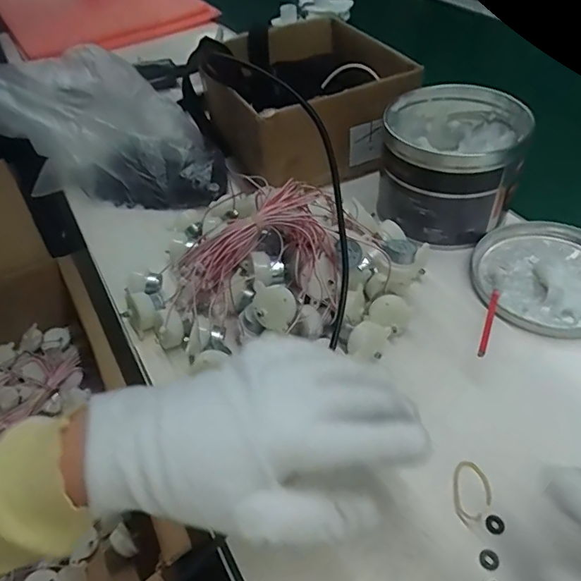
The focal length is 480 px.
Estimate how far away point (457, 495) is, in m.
0.303
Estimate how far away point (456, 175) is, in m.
0.420
